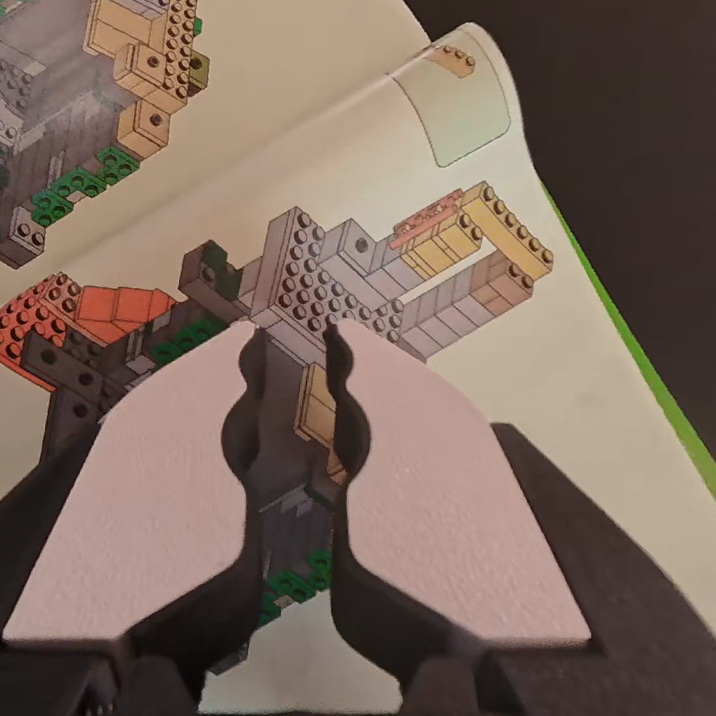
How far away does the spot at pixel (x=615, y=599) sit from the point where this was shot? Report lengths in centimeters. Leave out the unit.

7.1

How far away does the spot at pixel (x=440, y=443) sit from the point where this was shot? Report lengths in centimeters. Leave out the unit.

9.2

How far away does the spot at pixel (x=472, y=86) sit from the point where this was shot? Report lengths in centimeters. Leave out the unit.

14.7

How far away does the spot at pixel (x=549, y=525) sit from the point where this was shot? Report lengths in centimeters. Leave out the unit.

8.0

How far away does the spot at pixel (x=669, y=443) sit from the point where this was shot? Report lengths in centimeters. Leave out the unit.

16.1

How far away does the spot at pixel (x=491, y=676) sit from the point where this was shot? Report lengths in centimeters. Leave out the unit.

6.3

